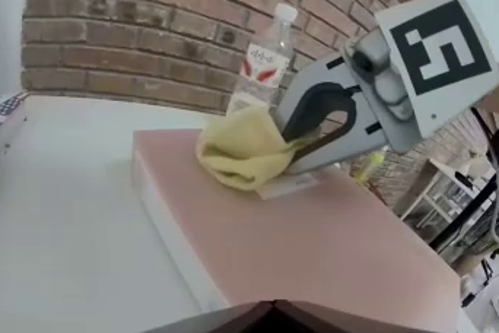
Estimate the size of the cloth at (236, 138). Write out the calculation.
Actual span: about 7.2 cm
Opposite edges: (216, 117), (274, 178)
Span in the image = sqrt((274 - 216)^2 + (178 - 117)^2) = 84 px
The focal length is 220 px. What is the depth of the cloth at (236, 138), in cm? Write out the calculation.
Distance = focal length * actual span / span in the image = 220 * 7.2 / 84 = 18.9 cm
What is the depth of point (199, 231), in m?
0.13
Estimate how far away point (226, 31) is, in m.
0.48
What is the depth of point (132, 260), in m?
0.15
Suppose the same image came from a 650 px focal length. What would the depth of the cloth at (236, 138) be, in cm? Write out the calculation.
Distance = focal length * actual span / span in the image = 650 * 7.2 / 84 = 55.7 cm
